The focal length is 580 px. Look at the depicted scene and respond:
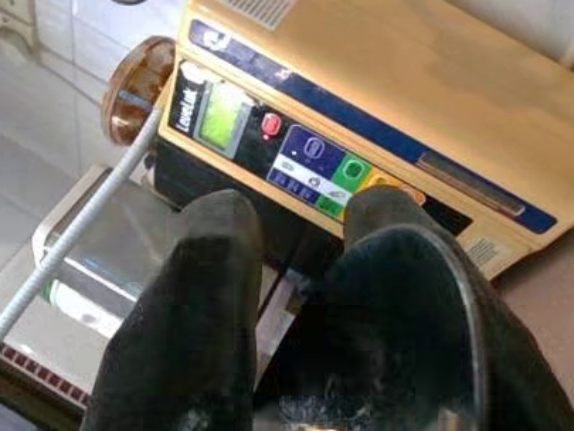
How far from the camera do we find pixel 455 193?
1.138 ft

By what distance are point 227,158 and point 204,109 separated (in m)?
0.044

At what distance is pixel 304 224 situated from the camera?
1.450 ft

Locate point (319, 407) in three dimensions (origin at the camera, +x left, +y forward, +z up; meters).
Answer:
(-0.004, 0.080, -0.027)

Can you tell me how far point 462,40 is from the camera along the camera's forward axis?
0.372 m

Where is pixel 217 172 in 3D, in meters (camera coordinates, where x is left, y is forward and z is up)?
(0.055, 0.445, 0.034)

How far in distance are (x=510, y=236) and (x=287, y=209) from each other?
0.535 feet

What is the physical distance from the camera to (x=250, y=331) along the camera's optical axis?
0.224ft

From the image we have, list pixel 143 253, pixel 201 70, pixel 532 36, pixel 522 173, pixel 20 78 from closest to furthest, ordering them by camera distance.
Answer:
pixel 522 173 < pixel 201 70 < pixel 532 36 < pixel 143 253 < pixel 20 78

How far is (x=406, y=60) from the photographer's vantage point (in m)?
0.345

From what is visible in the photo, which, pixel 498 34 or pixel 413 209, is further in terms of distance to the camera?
pixel 498 34

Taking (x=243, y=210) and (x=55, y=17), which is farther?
(x=55, y=17)

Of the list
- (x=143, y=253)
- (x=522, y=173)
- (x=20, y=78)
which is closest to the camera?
(x=522, y=173)

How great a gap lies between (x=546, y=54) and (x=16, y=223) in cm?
84.8

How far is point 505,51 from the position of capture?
1.262 feet

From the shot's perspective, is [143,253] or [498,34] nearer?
[498,34]

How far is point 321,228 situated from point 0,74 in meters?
0.665

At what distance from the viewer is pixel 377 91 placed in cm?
32.8

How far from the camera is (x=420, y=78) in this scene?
0.339 m

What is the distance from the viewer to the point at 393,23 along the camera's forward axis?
35.9 centimetres

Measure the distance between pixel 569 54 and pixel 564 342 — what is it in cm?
21.6

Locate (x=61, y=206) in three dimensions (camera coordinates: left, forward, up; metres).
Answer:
(0.201, 0.500, 0.008)

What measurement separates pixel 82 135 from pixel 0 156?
9.01 inches
